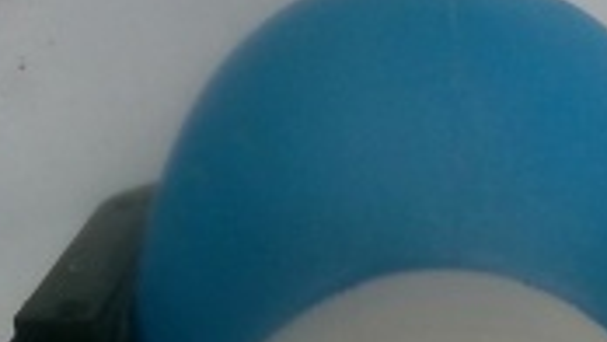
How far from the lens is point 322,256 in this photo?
0.234ft

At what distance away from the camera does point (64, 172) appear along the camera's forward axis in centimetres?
23.3

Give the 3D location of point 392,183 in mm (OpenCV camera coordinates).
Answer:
(8, 1, 72)

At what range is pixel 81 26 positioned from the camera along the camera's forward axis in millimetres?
223

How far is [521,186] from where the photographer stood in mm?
72

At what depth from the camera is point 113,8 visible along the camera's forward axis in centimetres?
22.1

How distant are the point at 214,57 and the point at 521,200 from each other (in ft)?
0.531

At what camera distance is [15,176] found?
0.234 meters

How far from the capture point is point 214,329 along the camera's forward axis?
0.245 ft

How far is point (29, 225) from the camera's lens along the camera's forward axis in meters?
0.238

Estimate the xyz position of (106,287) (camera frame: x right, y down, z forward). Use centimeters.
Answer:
(-2.1, 1.2, 8.0)

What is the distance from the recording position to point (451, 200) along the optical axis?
7.1 cm

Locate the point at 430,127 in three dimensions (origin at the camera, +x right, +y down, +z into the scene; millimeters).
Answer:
(12, -4, 73)
